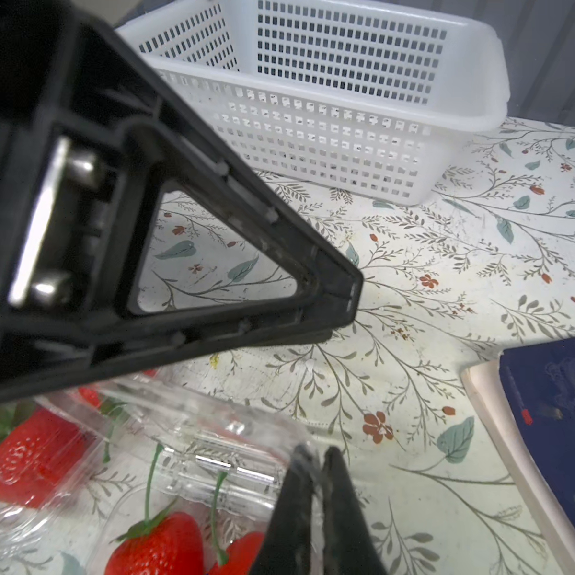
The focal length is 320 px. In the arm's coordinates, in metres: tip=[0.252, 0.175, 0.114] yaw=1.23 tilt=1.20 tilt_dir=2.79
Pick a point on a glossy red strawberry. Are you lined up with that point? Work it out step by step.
Glossy red strawberry: pixel (167, 552)
Where the gripper would land, going straight down: (323, 466)
Offset right in the image ≈ -0.064 m
Offset up in the image ≈ -0.014 m
Image right, in the arm's axes = (cos(yaw), sin(yaw)) = (cos(1.23), sin(1.23)) = (0.334, 0.942)
Image up, in the arm's axes = (-sin(yaw), cos(yaw)) = (-0.942, 0.334)
Move = offset right × image right + offset up × image up = -0.064 × (0.334, 0.942) + (-0.014) × (-0.942, 0.334) = (-0.008, -0.065) m
Target = tip + move = (0.252, 0.175) + (-0.008, -0.065) = (0.244, 0.110) m
Distance to move = √((-0.008)² + (-0.065)²) = 0.065 m
Lined up (within 0.02 m)? 0.065 ≥ 0.02, so no
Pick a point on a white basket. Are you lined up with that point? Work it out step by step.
White basket: pixel (359, 132)
Where the gripper would land, going straight down: (323, 466)
Offset right in the image ≈ 0.028 m
Offset up in the image ≈ 0.235 m
Image right, in the arm's axes = (cos(yaw), sin(yaw)) = (cos(1.23), sin(1.23)) = (0.334, 0.942)
Image up, in the arm's axes = (-sin(yaw), cos(yaw)) = (-0.942, 0.334)
Move = offset right × image right + offset up × image up = 0.028 × (0.334, 0.942) + 0.235 × (-0.942, 0.334) = (-0.212, 0.105) m
Target = tip + move = (0.252, 0.175) + (-0.212, 0.105) = (0.040, 0.280) m
Distance to move = √((-0.212)² + 0.105²) = 0.237 m
Lined up (within 0.02 m)? 0.237 ≥ 0.02, so no
